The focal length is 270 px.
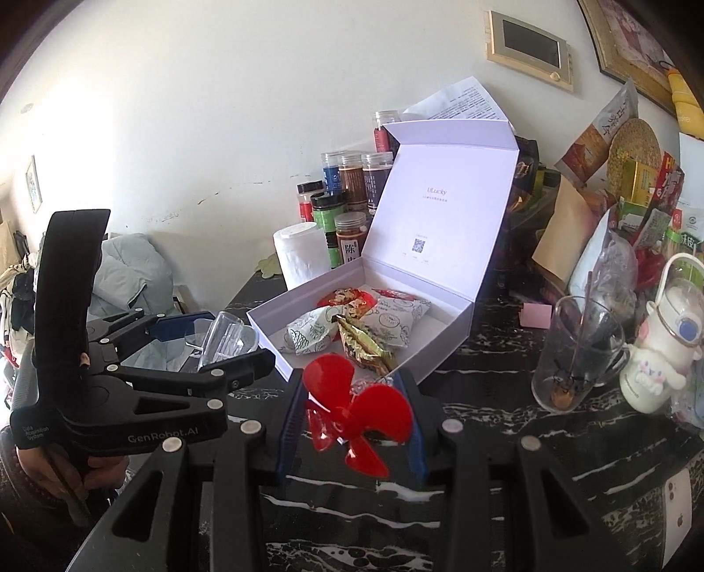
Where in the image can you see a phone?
[678,519]

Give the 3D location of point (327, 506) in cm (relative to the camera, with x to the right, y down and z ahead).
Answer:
(-2.0, 18.6, 19.9)

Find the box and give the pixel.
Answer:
(445,326)

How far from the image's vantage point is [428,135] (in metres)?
0.361

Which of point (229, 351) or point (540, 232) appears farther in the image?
point (540, 232)

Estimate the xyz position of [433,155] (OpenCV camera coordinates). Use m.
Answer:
(0.136, -0.241, 0.376)

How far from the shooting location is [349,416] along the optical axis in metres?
0.094

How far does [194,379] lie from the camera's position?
0.372 feet

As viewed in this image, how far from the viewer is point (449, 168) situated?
1.161 feet

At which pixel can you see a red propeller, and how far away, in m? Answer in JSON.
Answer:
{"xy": [352, 409], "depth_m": 0.095}

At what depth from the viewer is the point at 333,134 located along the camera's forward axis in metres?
0.536

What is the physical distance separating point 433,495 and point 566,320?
221mm

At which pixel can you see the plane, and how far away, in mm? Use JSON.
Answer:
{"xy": [225, 339], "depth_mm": 173}

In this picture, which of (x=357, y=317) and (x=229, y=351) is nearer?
(x=229, y=351)

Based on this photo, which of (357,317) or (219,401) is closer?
(219,401)

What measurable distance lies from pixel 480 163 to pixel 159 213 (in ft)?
3.075

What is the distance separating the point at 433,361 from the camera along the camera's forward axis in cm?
30.5

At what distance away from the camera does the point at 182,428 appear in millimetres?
88

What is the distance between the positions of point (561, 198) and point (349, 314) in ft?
1.364

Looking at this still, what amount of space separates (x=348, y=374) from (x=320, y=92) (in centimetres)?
63.9

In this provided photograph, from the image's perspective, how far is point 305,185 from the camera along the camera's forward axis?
1.864ft
